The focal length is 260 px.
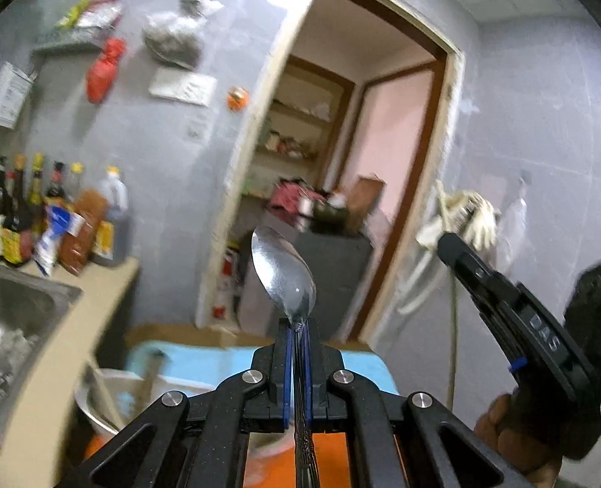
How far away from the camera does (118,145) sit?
1.758 feet

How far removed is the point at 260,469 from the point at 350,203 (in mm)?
1530

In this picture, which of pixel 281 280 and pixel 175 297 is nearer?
pixel 281 280

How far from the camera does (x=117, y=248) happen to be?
0.55 m

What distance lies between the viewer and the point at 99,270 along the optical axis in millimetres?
504

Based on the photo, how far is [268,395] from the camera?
0.239 feet

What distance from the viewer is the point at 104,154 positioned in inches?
20.69

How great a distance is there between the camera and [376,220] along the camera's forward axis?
4.241ft

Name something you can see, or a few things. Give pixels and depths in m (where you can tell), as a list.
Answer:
- open doorway (360, 166): 1.747 m
- steel sink (8, 313)
- red bag (104, 72)
- grey bag (175, 37)
- pale counter (54, 397)
- metal spoon (284, 271): 0.138 m

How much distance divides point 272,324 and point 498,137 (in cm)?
139.5

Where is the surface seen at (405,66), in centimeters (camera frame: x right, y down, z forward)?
(72.0, -122.6, 134.9)

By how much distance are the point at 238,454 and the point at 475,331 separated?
97.6cm

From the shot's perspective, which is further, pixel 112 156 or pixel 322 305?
pixel 322 305

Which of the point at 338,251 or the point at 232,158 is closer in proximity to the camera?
the point at 232,158

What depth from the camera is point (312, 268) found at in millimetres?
1285

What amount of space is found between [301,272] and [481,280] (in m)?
0.11

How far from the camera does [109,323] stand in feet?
1.23

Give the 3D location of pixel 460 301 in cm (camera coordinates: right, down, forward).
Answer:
(61.2, 21.0, 82.7)
